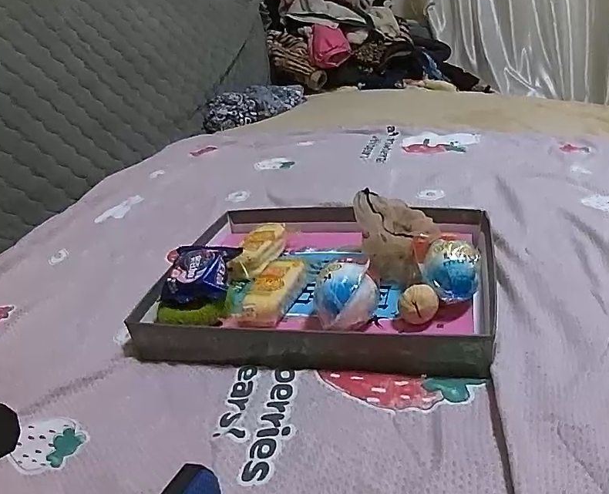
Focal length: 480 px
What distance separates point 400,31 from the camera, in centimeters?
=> 202.0
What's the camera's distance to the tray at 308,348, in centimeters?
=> 33.9
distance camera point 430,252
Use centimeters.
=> 37.6
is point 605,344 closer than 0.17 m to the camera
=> No.
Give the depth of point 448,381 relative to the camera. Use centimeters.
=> 30.6
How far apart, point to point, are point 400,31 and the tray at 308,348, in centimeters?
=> 203.8
